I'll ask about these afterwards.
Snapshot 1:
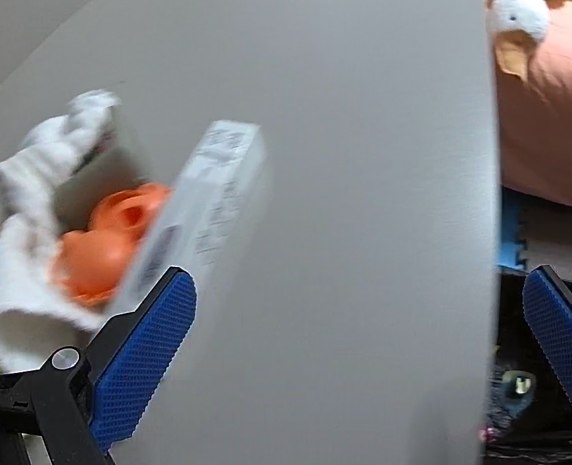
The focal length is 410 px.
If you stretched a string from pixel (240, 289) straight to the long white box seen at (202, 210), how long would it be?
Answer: ~4.2 cm
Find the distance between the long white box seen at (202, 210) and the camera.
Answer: ~19.5 cm
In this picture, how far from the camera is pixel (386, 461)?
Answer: ~14.7 cm
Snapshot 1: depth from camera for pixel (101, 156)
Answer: ~21.4 cm
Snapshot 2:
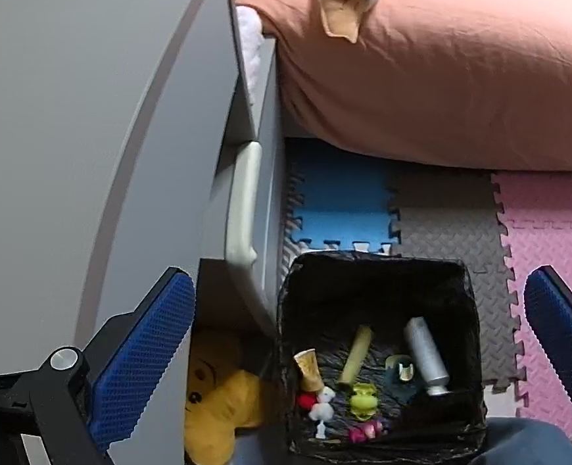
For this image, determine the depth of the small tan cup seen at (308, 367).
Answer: ~77.6 cm
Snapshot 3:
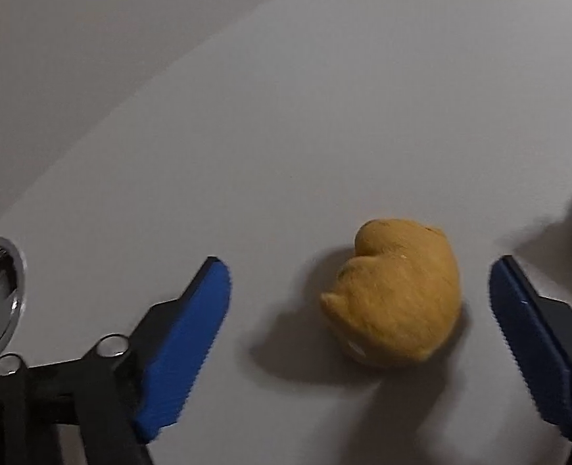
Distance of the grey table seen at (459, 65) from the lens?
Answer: ~17.2 cm
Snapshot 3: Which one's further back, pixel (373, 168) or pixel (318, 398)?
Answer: Pixel (373, 168)
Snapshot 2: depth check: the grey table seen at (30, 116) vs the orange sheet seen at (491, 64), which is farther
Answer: The orange sheet
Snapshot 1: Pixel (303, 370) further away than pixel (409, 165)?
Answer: No
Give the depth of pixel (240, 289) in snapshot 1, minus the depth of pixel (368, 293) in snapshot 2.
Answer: -62.1 cm
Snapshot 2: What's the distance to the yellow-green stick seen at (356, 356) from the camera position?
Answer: ~82.2 cm
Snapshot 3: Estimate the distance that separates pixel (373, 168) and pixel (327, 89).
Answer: ~5.1 cm
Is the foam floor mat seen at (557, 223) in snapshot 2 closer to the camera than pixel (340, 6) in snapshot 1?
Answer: No
